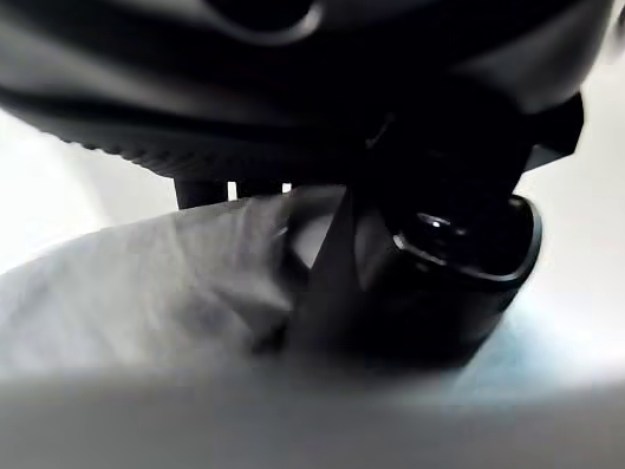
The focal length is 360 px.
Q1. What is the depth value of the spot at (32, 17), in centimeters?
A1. 5 centimeters

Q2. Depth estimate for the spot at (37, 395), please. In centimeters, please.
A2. 16 centimeters

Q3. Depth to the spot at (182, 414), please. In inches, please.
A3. 6 inches

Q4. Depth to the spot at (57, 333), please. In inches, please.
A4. 7 inches

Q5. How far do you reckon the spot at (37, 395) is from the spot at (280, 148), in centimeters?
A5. 18 centimeters

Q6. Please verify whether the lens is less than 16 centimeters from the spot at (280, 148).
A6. Yes

